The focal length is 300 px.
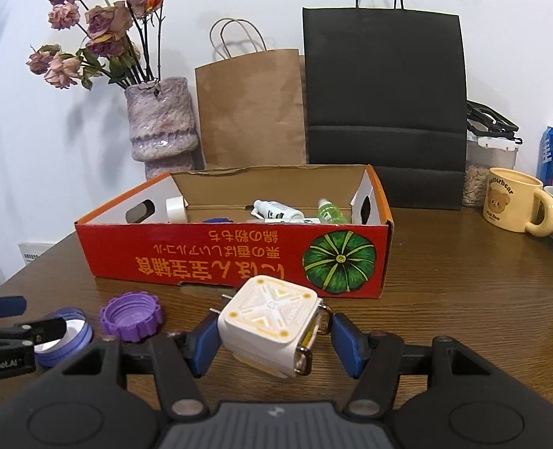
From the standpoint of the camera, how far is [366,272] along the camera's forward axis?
23.6 cm

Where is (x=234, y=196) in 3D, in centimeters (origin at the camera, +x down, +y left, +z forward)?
(-4.6, 6.8, 48.7)

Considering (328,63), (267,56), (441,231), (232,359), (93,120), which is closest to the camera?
(232,359)

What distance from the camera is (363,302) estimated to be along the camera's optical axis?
9.65 inches

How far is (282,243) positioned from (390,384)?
0.595 feet

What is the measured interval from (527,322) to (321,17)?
0.478 m

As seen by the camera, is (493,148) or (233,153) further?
(233,153)

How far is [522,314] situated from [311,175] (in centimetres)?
33.8

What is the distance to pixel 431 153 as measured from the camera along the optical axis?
41.4 cm

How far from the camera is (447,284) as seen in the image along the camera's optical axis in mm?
254

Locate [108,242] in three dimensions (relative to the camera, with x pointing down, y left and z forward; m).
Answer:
(0.016, 0.178, 0.284)

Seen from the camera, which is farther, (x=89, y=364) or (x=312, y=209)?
(x=312, y=209)

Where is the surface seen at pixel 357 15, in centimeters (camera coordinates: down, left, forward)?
(-32.8, -12.2, 37.0)

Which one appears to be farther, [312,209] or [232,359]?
[312,209]

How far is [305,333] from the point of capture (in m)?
0.123

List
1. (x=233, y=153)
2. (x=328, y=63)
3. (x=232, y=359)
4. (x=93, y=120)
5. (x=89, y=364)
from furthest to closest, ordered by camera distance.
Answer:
(x=93, y=120), (x=233, y=153), (x=328, y=63), (x=232, y=359), (x=89, y=364)

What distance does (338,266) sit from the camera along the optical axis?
0.239 m

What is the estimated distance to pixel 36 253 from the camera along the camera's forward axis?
898 millimetres

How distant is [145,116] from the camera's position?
18.82 inches

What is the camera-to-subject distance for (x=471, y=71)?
43.7cm

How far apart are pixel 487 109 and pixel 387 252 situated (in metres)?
0.434

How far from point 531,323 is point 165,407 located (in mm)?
283

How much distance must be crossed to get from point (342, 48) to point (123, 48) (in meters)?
0.356
